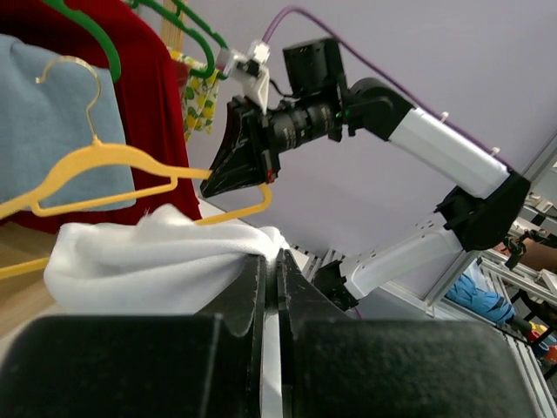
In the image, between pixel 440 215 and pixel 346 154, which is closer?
pixel 440 215

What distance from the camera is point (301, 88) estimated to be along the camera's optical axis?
1.368 feet

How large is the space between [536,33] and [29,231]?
1021 mm

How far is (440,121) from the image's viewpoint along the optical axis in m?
0.444

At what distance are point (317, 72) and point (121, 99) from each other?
276 millimetres

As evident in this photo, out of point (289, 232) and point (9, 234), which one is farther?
point (289, 232)

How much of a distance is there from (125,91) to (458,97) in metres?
0.645

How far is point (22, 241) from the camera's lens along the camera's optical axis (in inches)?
23.60

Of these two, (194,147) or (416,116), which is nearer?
(416,116)

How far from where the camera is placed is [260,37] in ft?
2.596

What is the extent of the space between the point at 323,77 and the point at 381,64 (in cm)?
39.7

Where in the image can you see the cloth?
(149, 262)

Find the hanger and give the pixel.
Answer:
(114, 170)

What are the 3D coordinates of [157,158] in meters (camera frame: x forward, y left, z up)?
(0.488, 0.177, 0.078)

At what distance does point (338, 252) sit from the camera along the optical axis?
3.093ft

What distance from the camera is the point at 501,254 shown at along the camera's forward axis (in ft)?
3.993

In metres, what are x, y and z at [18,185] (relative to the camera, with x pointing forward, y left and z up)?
(0.393, 0.306, 0.032)

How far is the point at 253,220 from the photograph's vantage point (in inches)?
39.05

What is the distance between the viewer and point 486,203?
0.475m
